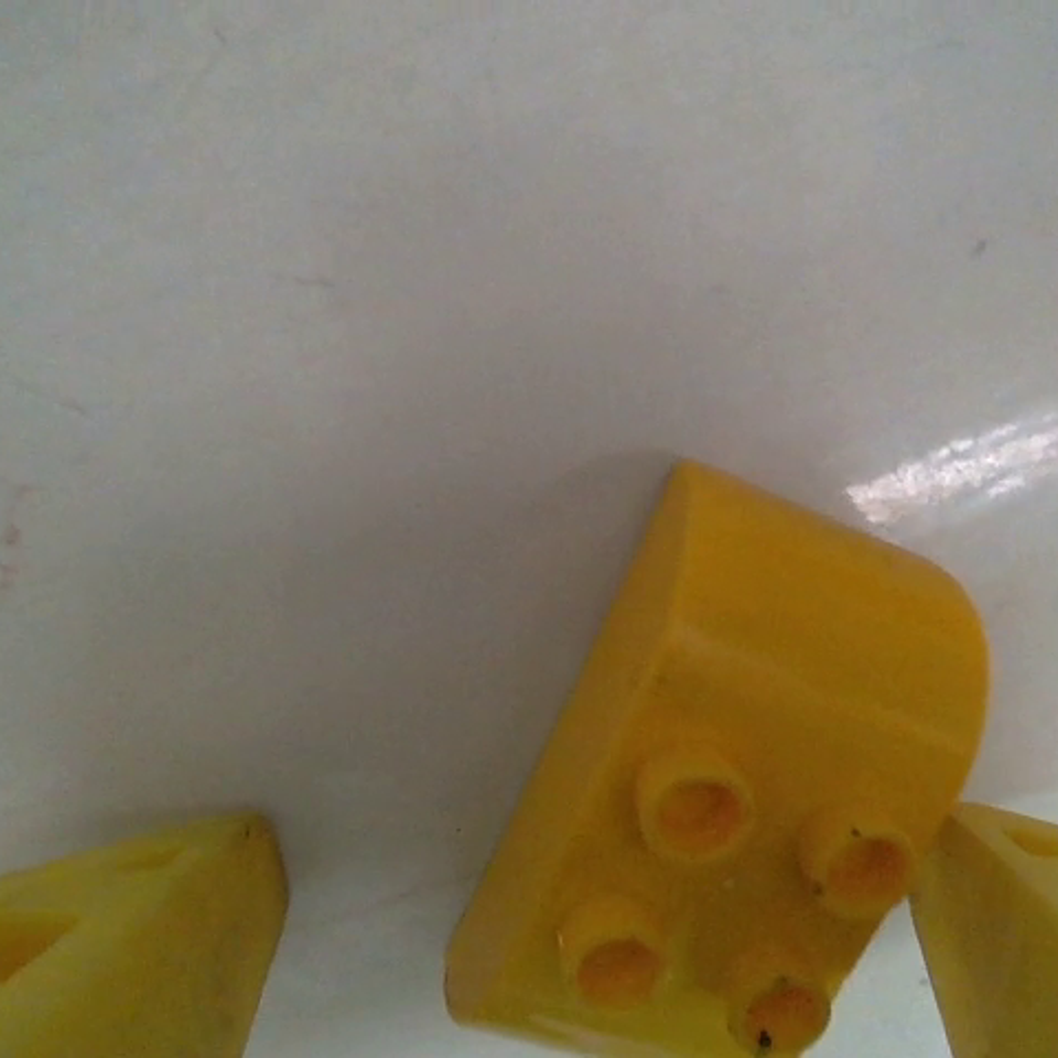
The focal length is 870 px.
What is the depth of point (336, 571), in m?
0.083
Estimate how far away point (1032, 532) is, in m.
0.090
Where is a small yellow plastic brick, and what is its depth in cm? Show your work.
Position in the image: (754, 765)
Opposite edges: (558, 727), (904, 892)
Size in pixels = √((904 − 558)² + (892 − 727)²) = 383 px
True size ≈ 3.4 cm
Distance = focal length × true size / size in pixels = 870 × 3.4 / 383 = 7.7 cm
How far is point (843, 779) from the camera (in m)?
0.075
